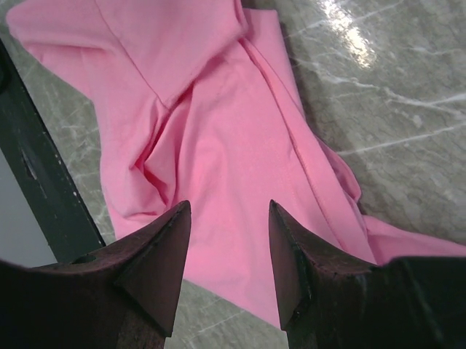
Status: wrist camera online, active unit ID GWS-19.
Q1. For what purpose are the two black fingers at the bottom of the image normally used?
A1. They are normally used to grasp and hold objects.

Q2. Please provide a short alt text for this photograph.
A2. A crumpled pink cloth lies on a grey marbled surface in front of two dark gripper fingers.

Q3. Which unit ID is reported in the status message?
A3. The reported unit ID is GWS-19.

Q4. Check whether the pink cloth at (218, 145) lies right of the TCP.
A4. No

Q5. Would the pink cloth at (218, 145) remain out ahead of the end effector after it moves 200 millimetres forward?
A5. No

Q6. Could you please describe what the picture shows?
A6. The picture shows a loosely folded pink cloth on a shiny grey surface with pale veining, with two black gripper fingers at the lower edge and a dark strip on the left.

